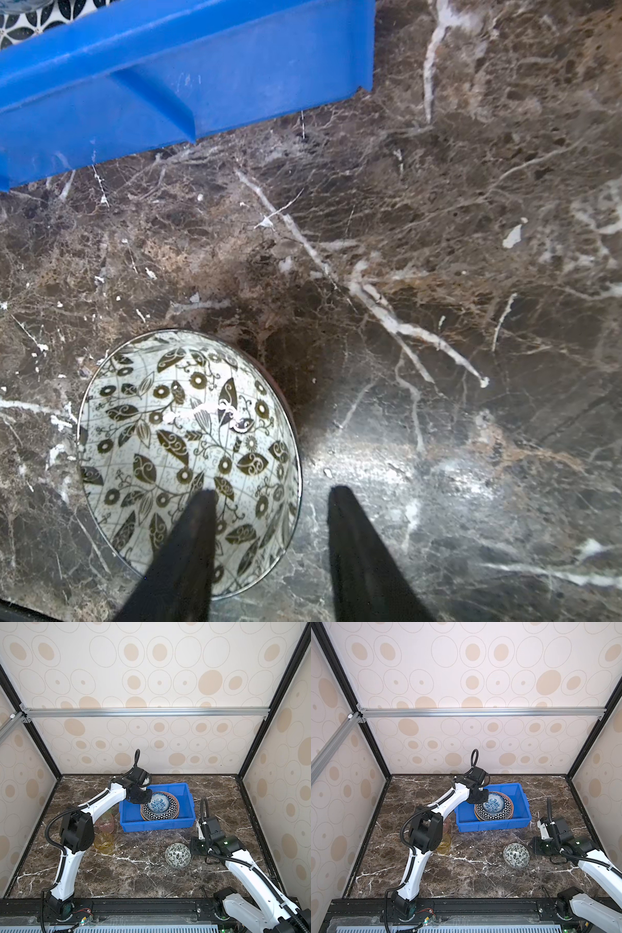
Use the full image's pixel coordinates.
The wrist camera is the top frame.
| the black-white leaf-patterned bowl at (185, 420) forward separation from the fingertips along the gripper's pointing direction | 4 in |
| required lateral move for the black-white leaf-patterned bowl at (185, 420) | Left |
